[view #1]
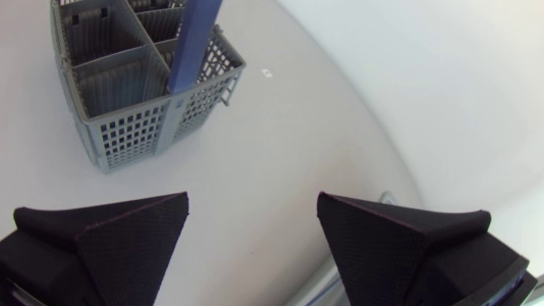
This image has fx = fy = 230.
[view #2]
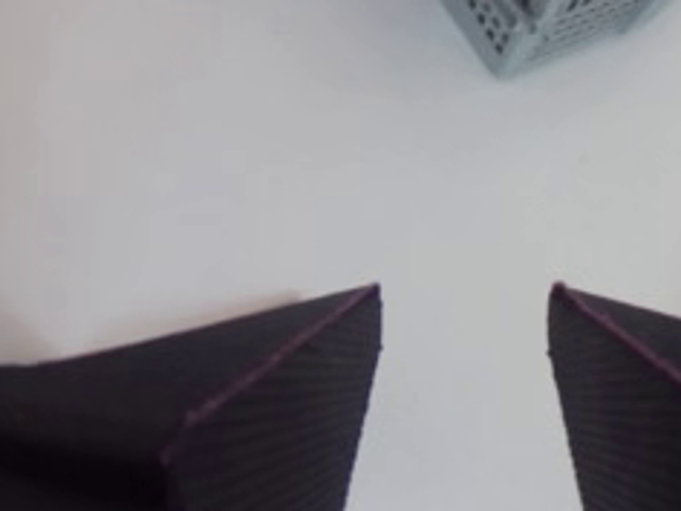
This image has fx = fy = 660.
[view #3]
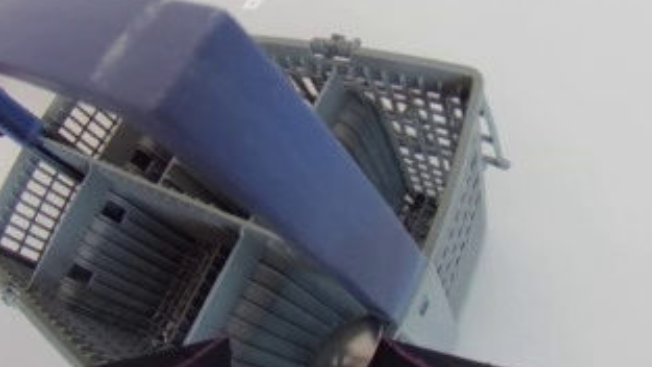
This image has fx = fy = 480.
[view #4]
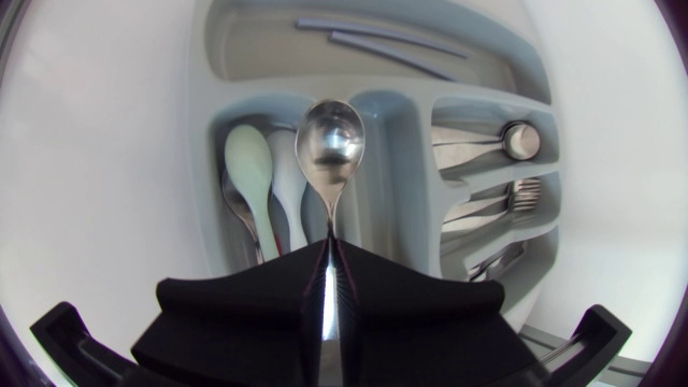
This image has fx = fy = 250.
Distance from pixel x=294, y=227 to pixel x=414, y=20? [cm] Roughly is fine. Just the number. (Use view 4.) 19
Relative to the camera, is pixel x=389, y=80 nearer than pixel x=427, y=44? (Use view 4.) Yep
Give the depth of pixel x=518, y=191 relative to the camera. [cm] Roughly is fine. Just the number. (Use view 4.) 22
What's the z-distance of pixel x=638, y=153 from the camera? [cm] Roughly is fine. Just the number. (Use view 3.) 23
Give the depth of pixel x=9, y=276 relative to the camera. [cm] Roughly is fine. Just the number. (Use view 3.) 20
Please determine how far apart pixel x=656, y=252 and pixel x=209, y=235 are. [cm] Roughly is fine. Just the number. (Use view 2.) 17
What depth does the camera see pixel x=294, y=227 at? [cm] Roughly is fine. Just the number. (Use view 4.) 14
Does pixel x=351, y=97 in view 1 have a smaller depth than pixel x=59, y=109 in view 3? Nope
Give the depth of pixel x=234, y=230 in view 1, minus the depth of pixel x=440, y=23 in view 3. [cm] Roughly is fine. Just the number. -7
